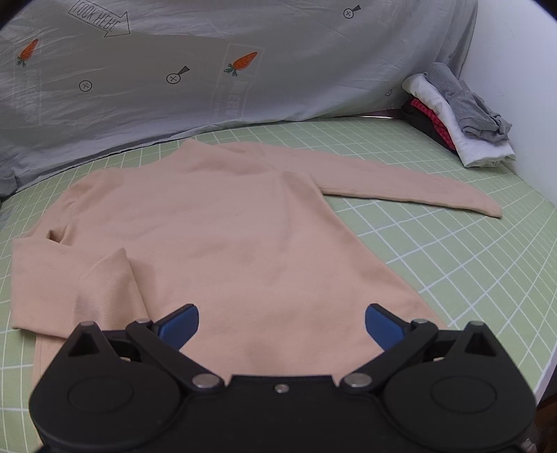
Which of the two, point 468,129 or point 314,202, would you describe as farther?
point 468,129

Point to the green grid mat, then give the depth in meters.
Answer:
(453, 251), 0.279 meters

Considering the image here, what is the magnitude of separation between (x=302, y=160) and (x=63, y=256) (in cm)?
38.3

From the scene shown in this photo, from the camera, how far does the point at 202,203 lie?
30.6 centimetres

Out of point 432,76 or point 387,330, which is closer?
point 387,330

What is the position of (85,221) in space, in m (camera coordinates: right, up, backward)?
(-0.274, 0.027, -0.279)

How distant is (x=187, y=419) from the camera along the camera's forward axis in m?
0.041

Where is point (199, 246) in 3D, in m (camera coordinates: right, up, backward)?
(-0.086, -0.005, -0.253)

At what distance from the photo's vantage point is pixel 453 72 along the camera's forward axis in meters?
0.608

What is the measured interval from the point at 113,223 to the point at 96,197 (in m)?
0.091

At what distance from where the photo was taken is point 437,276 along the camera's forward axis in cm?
24.8

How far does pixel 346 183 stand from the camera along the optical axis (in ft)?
1.194

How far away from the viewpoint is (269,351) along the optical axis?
181 mm

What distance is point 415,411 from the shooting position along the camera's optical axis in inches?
1.61

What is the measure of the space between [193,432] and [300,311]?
174 millimetres

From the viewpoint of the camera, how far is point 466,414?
0.117ft

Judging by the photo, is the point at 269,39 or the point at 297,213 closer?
the point at 297,213

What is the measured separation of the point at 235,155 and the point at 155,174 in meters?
0.132
